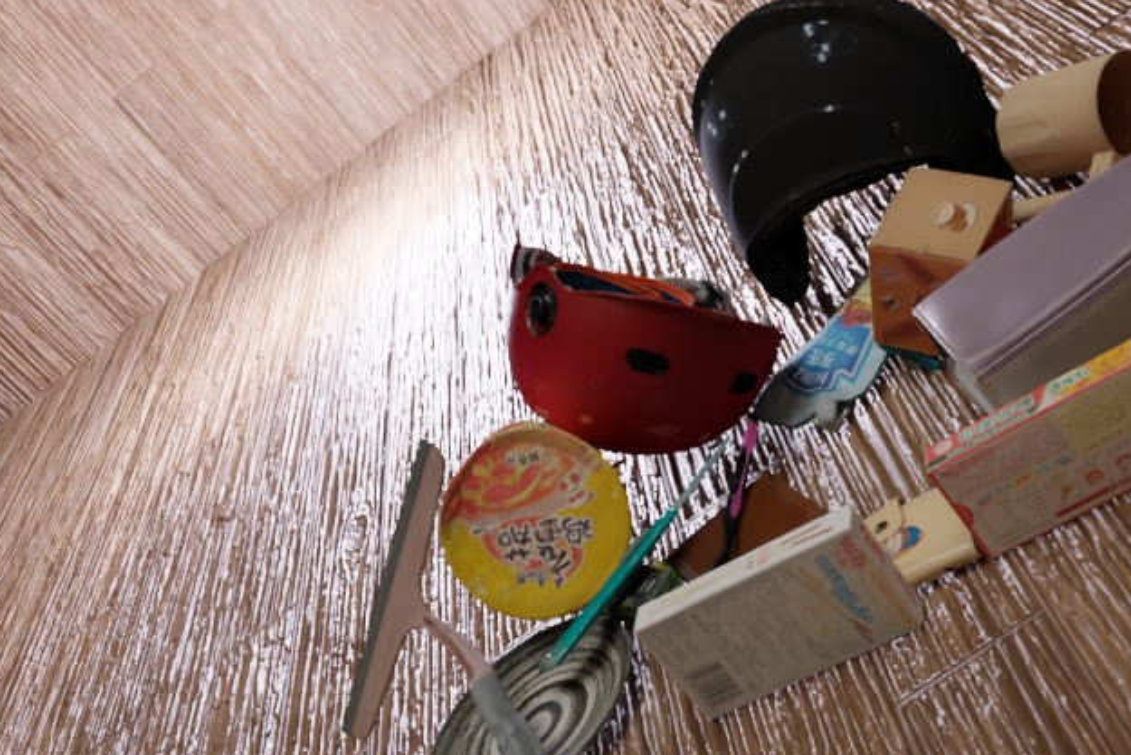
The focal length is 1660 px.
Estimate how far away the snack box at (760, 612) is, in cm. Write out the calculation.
Edge pixels: (667, 674), (893, 561)
Actual size ≈ 15.2 cm
Apparent size = √((893 - 667)² + (674 - 561)²) = 253 px
Depth = focal length · actual size / apparent size = 1660 · 15.2 / 253 = 99.7 cm
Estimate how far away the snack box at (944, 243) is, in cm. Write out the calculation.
Edge pixels: (974, 174), (880, 345)
Actual size ≈ 13.8 cm
Apparent size = √((974 - 880)² + (345 - 174)²) = 195 px
Depth = focal length · actual size / apparent size = 1660 · 13.8 / 195 = 117.5 cm
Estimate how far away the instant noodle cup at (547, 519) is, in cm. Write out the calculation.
Edge pixels: (537, 420), (537, 619)
Actual size ≈ 14.7 cm
Apparent size = 619 - 420 = 199 px
Depth = focal length · actual size / apparent size = 1660 · 14.7 / 199 = 122.6 cm
